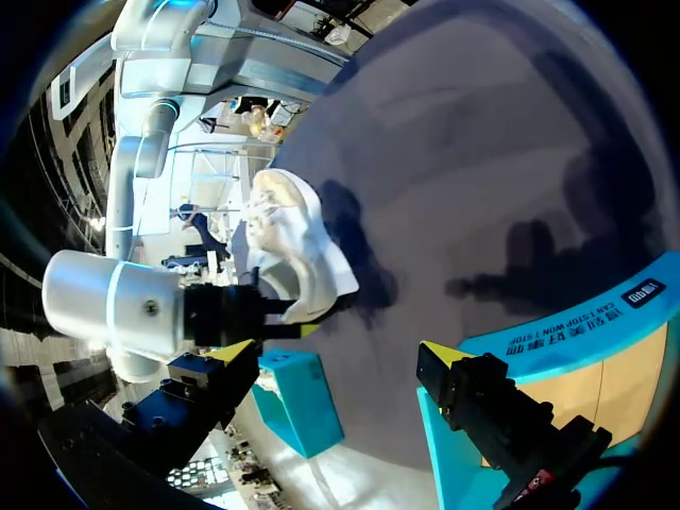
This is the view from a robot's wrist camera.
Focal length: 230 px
Q: From the camera's point of view, is point <237, 431> or point <469, 295> farther away?
a: point <237, 431>
b: point <469, 295>
A: a
Q: From the camera's point of view, is point <446, 256> or point <291, 122> farther away?
a: point <446, 256>
b: point <291, 122>
A: b
Q: From the camera's point of view, is point <163, 167> or the shoe @ <294, 242> farther away?
a: point <163, 167>
b: the shoe @ <294, 242>
A: a
Q: From the camera's point of view, is point <275, 232> or point <242, 190> farther away?
a: point <242, 190>
b: point <275, 232>
A: a
Q: Between point <446, 256> and the shoe @ <294, 242>, how far is it?
a: 219 mm
b: 47 mm
c: 102 mm
A: a
